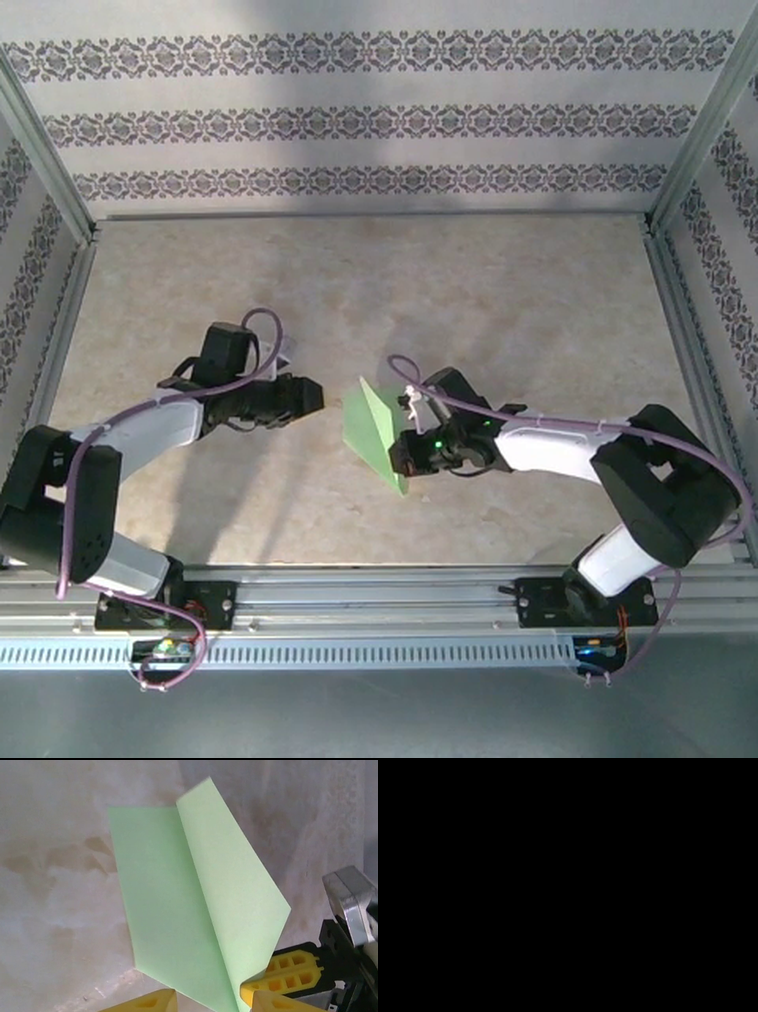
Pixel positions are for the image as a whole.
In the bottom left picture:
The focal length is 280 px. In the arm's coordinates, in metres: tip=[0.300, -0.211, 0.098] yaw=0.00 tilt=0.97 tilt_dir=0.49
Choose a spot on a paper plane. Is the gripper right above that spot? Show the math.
Paper plane: pixel (196, 906)
Where the gripper would land: (86, 961)
Offset right in the image: about 0.082 m
Offset up in the image: about 0.025 m
Image right, in the arm's axes = (cos(yaw), sin(yaw)) = (cos(0.00), sin(0.00)) = (1.000, 0.000)
Image up, in the arm's axes = (-sin(yaw), cos(yaw)) = (0.000, 1.000)
Move = offset right * image right + offset up * image up = 0.082 * (1.000, 0.000) + 0.025 * (0.000, 1.000) = (0.082, 0.025) m
Goal = tip + move = (0.300, -0.211) + (0.082, 0.025) = (0.382, -0.186) m
Length of the move = sqrt(0.082^2 + 0.025^2) = 0.086 m
Lined up (within 0.02 m)? 0.086 >= 0.02, so no
